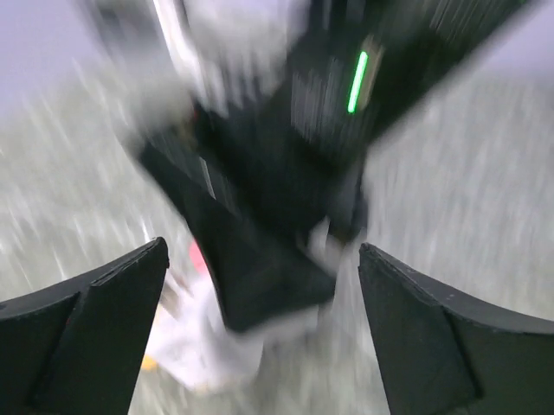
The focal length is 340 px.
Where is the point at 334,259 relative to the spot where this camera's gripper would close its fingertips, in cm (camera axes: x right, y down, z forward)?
(3.2, 0.4, 0.0)

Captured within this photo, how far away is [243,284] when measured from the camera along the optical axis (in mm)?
163

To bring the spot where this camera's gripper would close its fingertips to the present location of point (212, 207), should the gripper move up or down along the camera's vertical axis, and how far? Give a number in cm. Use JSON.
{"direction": "up", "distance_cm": 1.8}

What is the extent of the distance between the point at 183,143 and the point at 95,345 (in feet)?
0.247

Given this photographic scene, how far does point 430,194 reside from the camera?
1.262 feet

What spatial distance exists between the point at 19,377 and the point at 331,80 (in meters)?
0.122

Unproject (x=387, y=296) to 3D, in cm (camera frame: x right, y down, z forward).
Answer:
(3.6, 2.8, 11.0)

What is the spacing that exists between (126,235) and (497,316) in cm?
35.2

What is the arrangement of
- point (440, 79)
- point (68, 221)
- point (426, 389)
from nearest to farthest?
point (426, 389), point (440, 79), point (68, 221)

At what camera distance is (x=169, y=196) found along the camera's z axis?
0.450ft

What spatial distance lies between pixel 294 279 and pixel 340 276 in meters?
0.194

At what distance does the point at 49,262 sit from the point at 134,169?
0.464ft

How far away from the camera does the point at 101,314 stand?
0.095 meters

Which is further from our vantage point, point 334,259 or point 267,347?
point 267,347

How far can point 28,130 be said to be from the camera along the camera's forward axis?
0.469 metres

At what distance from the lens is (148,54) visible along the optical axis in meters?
0.150

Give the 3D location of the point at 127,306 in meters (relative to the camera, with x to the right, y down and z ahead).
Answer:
(-0.049, 0.032, 0.111)

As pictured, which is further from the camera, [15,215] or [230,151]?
[15,215]

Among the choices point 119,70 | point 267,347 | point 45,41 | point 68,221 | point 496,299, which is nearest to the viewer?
point 267,347

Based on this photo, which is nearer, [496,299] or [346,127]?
[346,127]

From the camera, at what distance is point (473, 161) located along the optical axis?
1.368 feet

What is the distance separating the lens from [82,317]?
8.5 cm

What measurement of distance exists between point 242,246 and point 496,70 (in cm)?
58.2

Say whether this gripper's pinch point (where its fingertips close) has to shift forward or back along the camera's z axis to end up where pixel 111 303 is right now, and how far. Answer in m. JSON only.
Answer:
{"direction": "back", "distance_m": 0.050}

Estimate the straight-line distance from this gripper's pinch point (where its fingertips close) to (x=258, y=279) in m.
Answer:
0.018

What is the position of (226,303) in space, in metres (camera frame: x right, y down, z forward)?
(-0.026, 0.049, 0.175)

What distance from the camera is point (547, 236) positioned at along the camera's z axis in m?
0.347
